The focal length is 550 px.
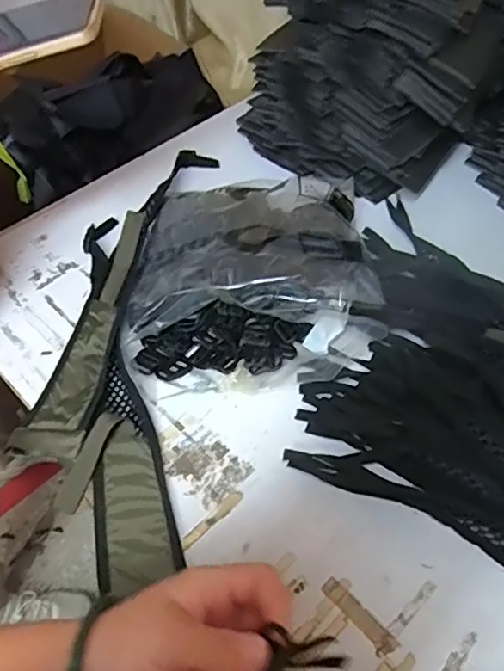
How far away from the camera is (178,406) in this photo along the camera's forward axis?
0.552 metres

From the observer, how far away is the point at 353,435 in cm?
52.0

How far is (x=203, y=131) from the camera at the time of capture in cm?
80.7

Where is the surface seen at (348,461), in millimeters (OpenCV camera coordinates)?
(86, 112, 492)

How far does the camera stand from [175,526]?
1.585ft

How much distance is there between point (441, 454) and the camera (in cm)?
49.2

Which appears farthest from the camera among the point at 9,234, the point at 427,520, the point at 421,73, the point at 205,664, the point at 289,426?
the point at 9,234

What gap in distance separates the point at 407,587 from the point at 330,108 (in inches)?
20.75

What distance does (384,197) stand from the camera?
28.85 inches

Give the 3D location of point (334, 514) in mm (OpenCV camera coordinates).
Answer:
(72, 157, 491)

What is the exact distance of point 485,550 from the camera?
46.5 cm

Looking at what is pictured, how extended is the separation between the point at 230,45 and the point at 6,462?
978mm

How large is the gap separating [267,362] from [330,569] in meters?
0.198

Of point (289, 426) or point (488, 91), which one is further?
point (488, 91)

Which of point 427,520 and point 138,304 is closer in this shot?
point 427,520

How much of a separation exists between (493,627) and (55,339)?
0.491 m

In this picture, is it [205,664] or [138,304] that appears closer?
[205,664]

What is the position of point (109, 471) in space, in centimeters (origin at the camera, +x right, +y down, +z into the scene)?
(-13.0, 12.4, 50.9)

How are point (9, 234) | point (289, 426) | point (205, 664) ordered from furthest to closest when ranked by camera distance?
point (9, 234)
point (289, 426)
point (205, 664)

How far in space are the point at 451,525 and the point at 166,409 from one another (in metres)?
0.280

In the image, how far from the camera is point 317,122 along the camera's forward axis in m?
0.680

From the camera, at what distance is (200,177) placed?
0.766 m

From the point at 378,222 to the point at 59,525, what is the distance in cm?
95.4
